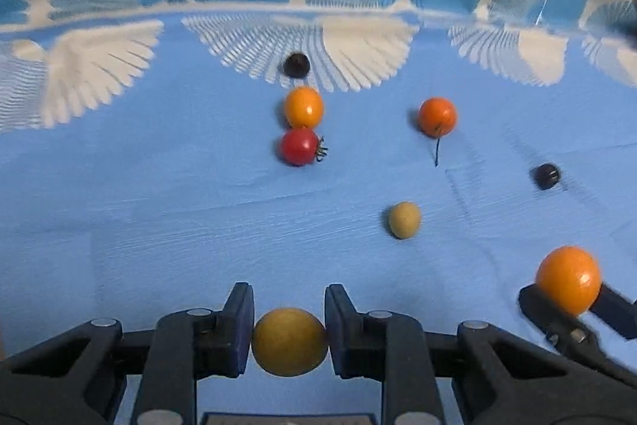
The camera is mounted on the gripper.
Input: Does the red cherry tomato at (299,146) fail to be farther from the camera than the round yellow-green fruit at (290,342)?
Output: no
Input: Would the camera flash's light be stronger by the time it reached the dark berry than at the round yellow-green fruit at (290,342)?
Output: no
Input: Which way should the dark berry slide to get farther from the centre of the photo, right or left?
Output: right
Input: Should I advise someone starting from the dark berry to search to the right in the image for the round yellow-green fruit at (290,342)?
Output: no
